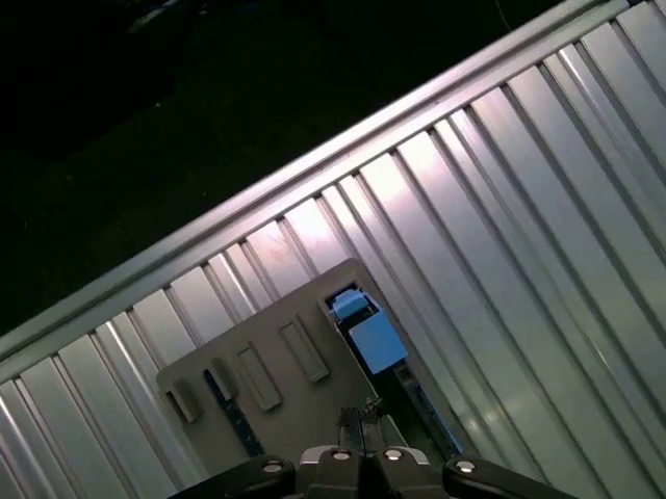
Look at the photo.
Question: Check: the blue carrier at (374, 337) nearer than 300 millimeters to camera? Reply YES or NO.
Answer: YES

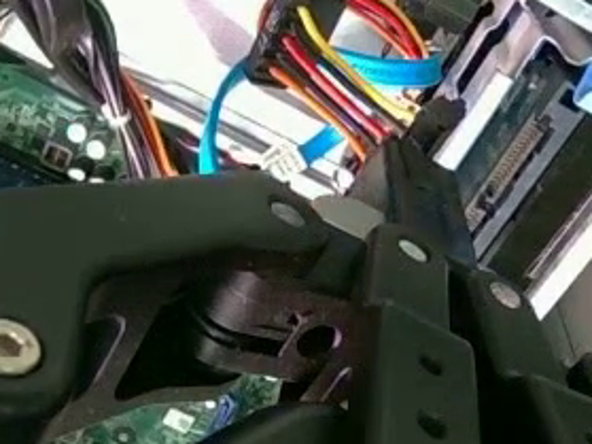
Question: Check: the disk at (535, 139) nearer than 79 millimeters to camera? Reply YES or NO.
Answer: NO

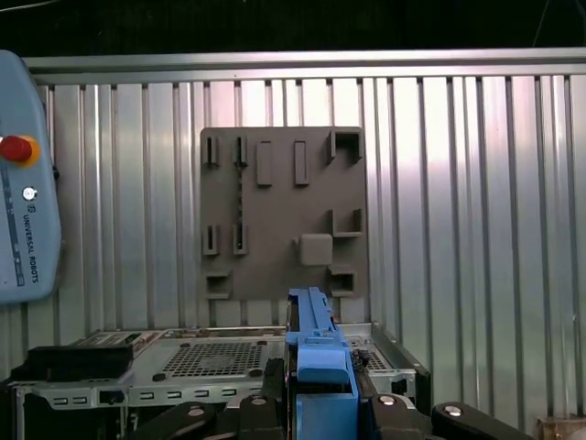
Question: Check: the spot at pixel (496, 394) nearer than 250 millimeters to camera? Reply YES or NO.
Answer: NO

